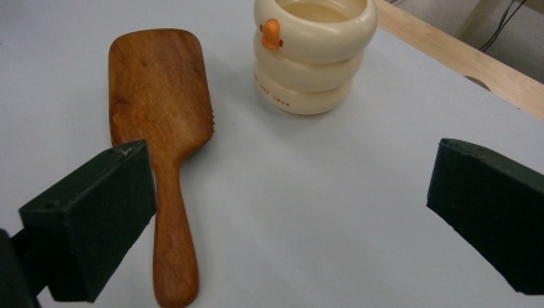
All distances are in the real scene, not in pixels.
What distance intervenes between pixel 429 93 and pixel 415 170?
0.365 feet

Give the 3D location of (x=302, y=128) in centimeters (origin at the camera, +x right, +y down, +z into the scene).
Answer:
(3.0, -2.5, 27.8)

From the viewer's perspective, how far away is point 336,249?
0.218 meters

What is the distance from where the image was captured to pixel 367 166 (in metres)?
0.261

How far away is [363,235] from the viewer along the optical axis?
0.226 metres

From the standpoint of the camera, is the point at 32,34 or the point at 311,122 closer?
the point at 311,122

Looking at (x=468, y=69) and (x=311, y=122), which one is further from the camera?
(x=468, y=69)

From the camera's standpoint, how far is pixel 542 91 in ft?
1.181

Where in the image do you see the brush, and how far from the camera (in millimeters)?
[159, 108], 223 millimeters

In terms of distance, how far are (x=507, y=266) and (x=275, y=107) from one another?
0.241 m

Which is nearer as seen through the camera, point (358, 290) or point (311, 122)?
point (358, 290)

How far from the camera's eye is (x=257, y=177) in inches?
9.69

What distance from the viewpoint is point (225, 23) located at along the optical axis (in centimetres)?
35.5

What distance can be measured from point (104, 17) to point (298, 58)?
0.275 meters

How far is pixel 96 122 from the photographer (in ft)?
0.864

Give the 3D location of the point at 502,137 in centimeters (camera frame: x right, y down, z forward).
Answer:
(24.2, -1.7, 29.0)

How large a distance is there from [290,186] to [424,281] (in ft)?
0.410

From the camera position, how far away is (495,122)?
0.301 meters
